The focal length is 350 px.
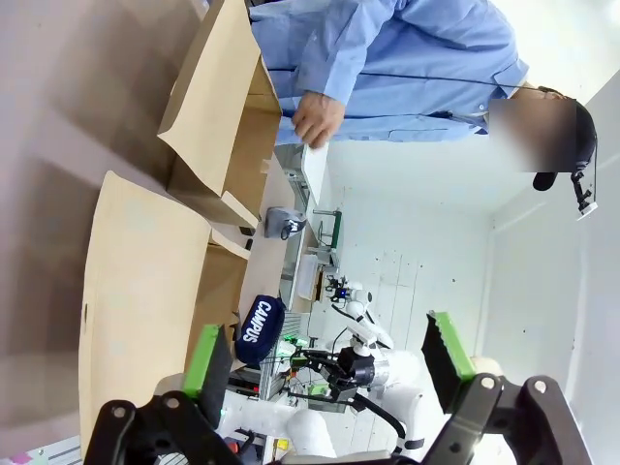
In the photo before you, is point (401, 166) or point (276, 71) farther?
point (401, 166)

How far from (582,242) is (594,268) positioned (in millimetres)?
263

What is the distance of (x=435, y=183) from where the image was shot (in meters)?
3.360

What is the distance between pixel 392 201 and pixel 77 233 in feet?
11.833

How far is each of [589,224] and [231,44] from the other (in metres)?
2.780

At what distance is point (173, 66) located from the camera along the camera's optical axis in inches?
16.41

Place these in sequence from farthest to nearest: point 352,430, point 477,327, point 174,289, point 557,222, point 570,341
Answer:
point 477,327
point 352,430
point 557,222
point 570,341
point 174,289

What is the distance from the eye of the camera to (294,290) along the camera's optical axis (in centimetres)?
216.4

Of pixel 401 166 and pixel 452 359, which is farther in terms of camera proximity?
pixel 401 166

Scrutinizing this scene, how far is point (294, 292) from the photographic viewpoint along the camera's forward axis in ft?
7.122

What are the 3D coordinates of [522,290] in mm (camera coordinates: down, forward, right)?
(498, 2897, 2022)

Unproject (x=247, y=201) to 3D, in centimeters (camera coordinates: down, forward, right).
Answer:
(-6.6, 62.5, -11.3)

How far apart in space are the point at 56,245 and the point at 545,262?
3271mm

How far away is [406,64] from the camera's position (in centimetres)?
67.4

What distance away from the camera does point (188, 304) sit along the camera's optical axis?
402mm

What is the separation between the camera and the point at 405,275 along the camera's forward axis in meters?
3.588

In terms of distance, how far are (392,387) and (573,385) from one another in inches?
84.00

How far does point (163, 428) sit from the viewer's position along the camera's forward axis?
8.9 centimetres

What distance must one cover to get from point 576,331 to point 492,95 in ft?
7.439

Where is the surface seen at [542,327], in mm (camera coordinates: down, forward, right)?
(768, 2469, 1975)

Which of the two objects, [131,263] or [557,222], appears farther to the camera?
[557,222]

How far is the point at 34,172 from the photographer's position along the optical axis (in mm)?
238

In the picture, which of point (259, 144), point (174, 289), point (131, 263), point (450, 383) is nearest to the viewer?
point (450, 383)
